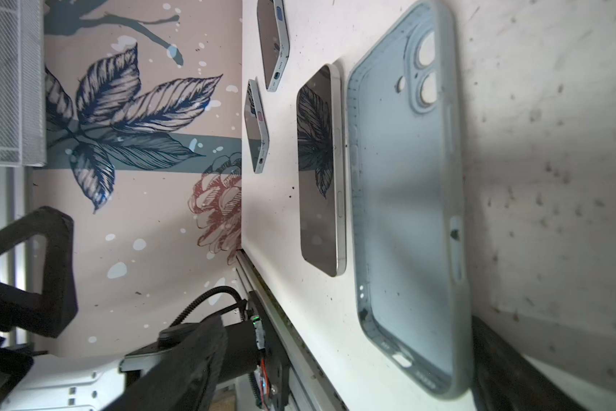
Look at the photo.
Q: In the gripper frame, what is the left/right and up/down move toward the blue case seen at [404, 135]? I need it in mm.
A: 31 millimeters to the right, 56 millimeters up
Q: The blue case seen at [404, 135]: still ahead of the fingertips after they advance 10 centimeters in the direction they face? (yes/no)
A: No
